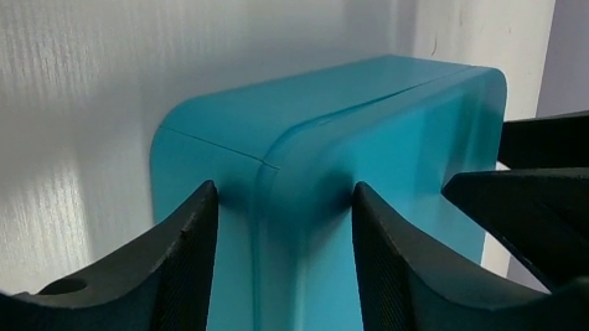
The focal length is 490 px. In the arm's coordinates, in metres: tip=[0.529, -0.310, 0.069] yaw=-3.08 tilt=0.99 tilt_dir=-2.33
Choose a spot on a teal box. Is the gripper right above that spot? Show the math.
Teal box: pixel (285, 146)
Spot straight below the gripper: (282, 197)
Error right in the picture: about -0.003 m
Error up in the picture: about 0.017 m
Picture right, in the arm's axes = (cos(yaw), sin(yaw)) = (cos(-3.08), sin(-3.08)) = (-0.998, -0.062)
Picture up, in the arm's axes = (-sin(yaw), cos(yaw)) = (0.062, -0.998)
Move = error right * picture right + error up * picture up = -0.003 * (-0.998, -0.062) + 0.017 * (0.062, -0.998) = (0.004, -0.017) m
Target = tip + move = (0.529, -0.310) + (0.004, -0.017) = (0.533, -0.327) m
Distance to move = sqrt(0.004^2 + (-0.017)^2) = 0.017 m
Lined up (within 0.02 m)? 0.017 < 0.02, so yes
